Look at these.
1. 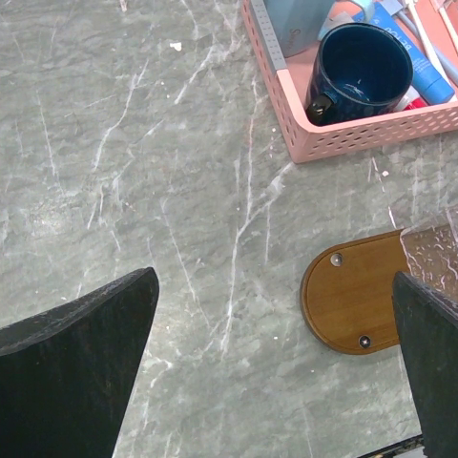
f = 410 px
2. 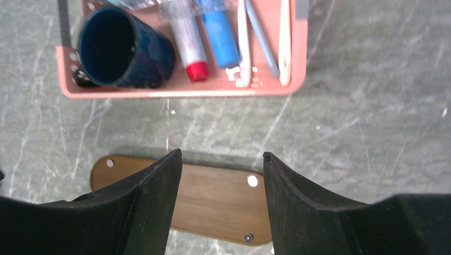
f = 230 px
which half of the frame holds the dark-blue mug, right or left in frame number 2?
left
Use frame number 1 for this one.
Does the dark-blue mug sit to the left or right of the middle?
right
